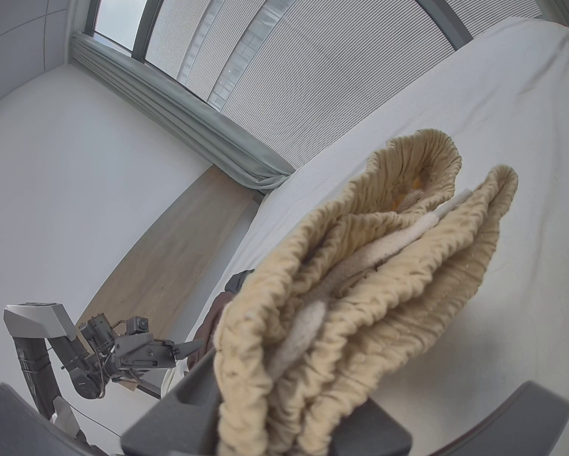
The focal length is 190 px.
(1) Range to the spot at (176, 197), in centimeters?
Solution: ~109.1 centimeters.
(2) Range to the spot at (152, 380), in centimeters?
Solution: ~61.7 centimeters.
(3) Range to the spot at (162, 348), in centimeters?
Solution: ~24.0 centimeters.
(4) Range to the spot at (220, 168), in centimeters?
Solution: ~130.1 centimeters.
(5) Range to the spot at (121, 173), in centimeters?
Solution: ~92.2 centimeters.
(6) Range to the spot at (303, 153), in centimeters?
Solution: ~128.7 centimeters.
